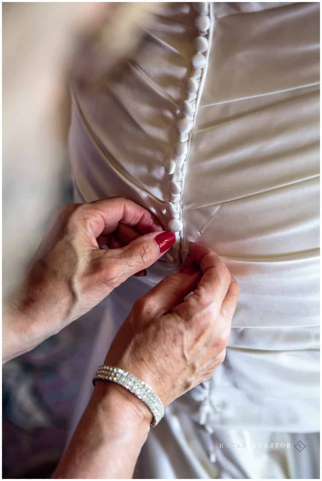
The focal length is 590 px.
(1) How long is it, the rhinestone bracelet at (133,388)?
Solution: My estimate is 6.4 cm.
